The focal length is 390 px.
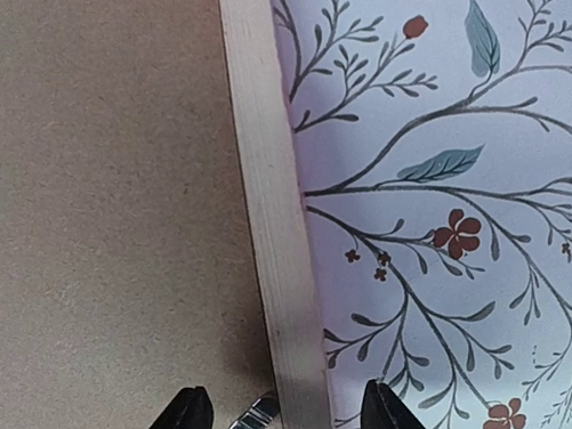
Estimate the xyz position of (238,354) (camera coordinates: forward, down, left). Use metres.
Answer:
(0.112, 0.042, 0.014)

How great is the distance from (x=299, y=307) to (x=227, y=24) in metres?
0.083

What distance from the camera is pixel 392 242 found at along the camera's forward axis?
0.117 meters

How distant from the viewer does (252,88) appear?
10.3cm

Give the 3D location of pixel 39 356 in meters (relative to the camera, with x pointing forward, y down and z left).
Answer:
(0.118, 0.053, 0.091)

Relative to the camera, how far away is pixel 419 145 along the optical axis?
4.52 inches

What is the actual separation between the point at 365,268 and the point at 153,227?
0.066m

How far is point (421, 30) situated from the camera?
0.112 meters

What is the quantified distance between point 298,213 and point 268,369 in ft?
0.160

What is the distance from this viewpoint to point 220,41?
0.109 meters

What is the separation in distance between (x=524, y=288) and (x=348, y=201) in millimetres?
68

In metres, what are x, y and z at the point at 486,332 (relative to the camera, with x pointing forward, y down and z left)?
(0.116, 0.040, -0.068)

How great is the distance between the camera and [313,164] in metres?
0.118

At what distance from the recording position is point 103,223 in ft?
0.371

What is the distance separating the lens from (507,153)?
0.112m

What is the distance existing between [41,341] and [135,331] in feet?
0.137

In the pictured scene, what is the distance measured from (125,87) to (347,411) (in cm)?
13.0

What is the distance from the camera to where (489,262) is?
0.115 m
